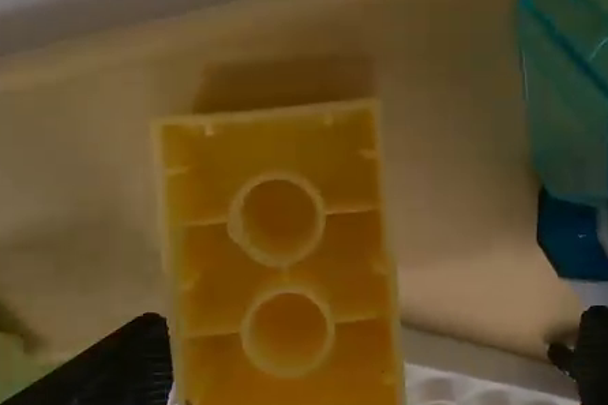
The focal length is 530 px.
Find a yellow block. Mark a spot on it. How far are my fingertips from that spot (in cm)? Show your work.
Where the fingertips would meet: pixel (375, 340), depth ≈ 9.5 cm
Yellow block: pixel (282, 278), depth ≈ 7.8 cm
Ahead = object depth - fingertip depth = 7.8 - 9.5 = -1.7 cm
Right of the fingertips ≈ -1.4 cm
Down from the fingertips ≈ -1.5 cm
Straight-line distance = √(ahead² + right² + down²) = √((-1.7)² + (-1.4)² + (-1.5)²) = 2.7 cm
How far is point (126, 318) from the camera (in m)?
0.107
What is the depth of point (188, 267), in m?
0.077
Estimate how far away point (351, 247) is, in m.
0.080
